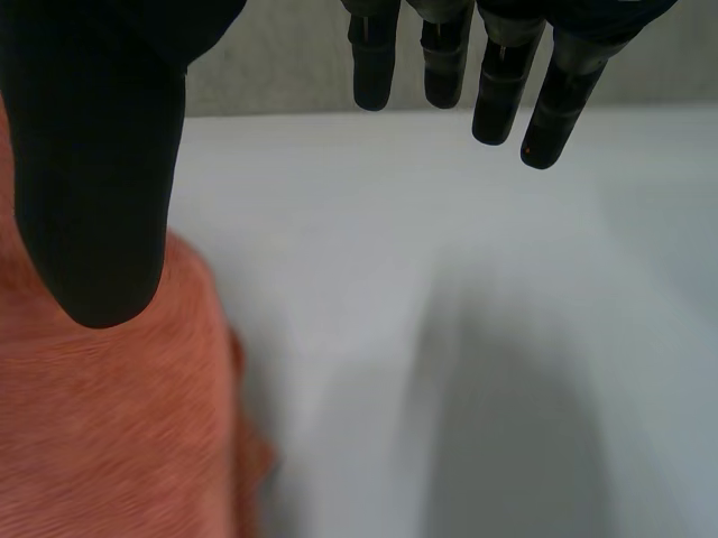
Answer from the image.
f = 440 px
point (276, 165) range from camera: 54.2 cm
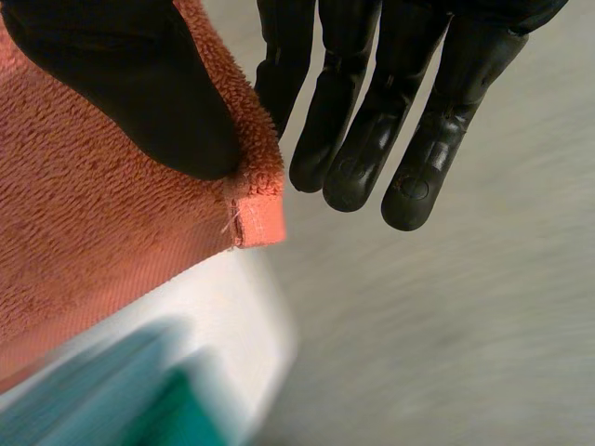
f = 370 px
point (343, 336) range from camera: 66.8 cm
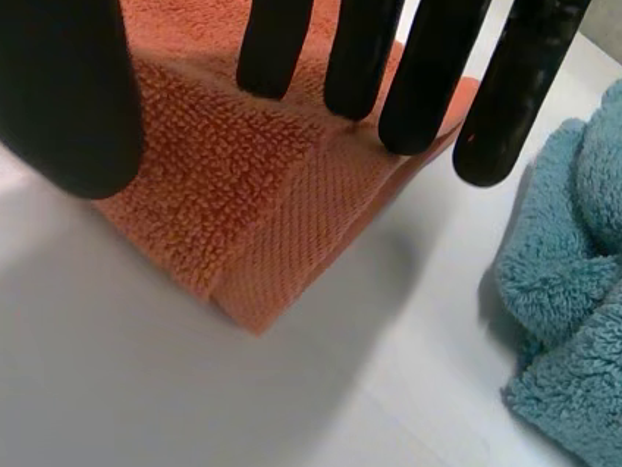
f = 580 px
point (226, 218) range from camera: 12.7 cm
